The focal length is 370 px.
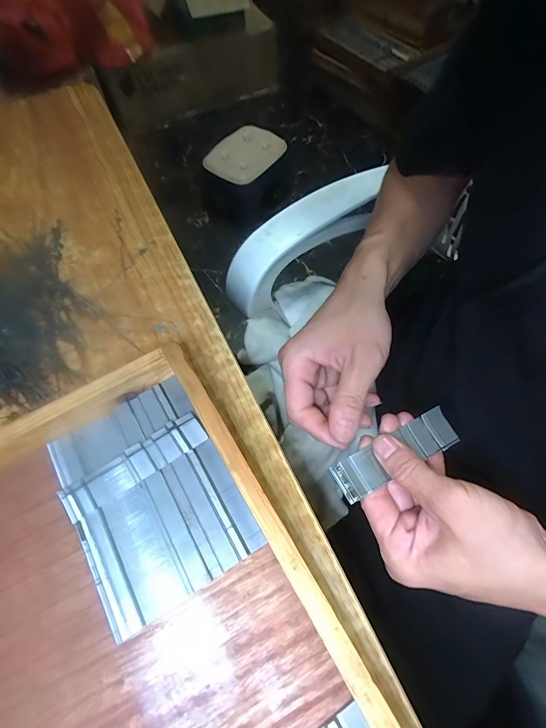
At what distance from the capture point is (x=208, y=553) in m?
0.23

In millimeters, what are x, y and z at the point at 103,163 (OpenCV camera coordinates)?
(-181, -214, 392)

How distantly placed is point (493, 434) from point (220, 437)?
0.790ft

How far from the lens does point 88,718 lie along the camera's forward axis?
0.655 feet

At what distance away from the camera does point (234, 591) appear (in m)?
0.22

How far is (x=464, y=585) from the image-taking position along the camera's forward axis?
8.38 inches

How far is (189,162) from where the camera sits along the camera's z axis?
1.55 metres

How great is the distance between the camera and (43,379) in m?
0.29

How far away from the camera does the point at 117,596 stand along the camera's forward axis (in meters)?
0.22

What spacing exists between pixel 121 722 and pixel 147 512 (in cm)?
10.5

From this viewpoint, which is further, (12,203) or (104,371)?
(12,203)

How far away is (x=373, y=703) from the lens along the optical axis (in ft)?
0.58

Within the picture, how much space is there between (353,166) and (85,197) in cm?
141.1

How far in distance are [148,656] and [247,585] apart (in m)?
0.07

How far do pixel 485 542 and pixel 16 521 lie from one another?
0.29m

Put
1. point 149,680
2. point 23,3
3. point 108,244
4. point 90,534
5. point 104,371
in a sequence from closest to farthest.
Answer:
point 149,680 < point 90,534 < point 104,371 < point 108,244 < point 23,3

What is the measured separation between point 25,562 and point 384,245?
0.35 meters

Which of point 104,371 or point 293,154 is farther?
point 293,154

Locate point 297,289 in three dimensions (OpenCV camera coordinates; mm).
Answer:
(38, -117, 575)

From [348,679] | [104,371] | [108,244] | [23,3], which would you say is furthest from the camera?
[23,3]

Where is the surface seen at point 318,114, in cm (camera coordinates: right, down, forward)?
(20.1, -109.5, 161.2)

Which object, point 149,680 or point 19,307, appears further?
point 19,307

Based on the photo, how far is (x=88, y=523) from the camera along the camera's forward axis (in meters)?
0.24
